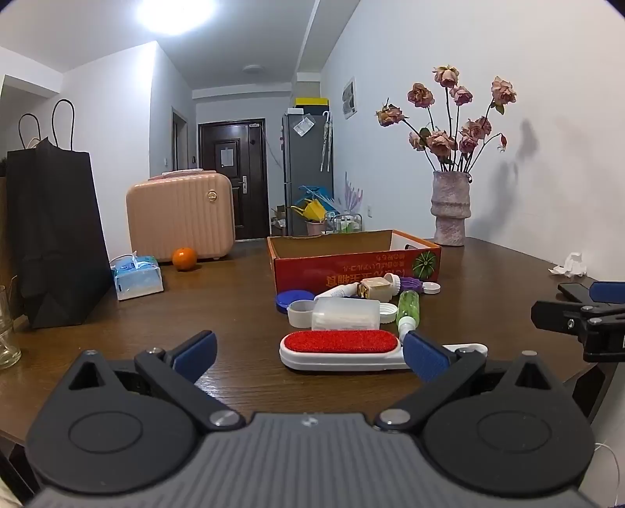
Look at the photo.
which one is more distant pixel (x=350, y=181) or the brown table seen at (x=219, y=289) pixel (x=350, y=181)
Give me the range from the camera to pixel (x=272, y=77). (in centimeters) around 379 cm
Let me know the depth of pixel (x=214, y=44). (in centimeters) around 252 cm
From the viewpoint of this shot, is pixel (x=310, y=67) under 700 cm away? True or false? true
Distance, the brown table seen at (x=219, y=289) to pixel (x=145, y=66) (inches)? around 120 in
